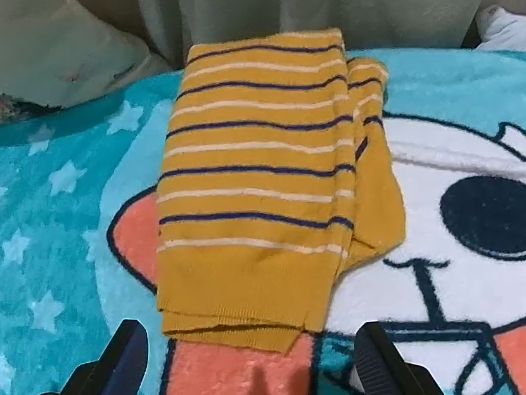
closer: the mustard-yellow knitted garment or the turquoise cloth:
the mustard-yellow knitted garment
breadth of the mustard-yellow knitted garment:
18.9 cm
